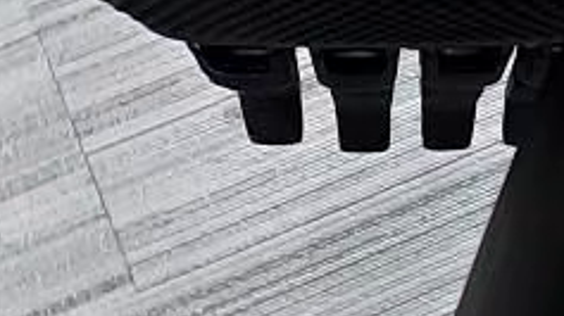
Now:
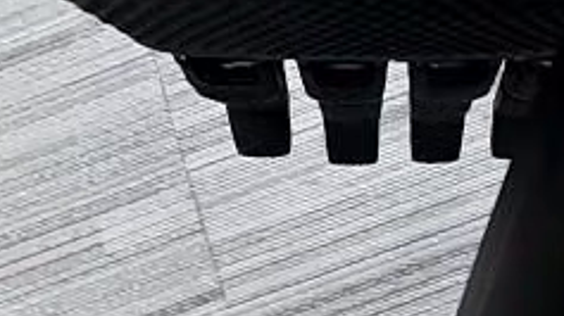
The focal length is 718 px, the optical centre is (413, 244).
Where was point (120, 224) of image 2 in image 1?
[17, 213]
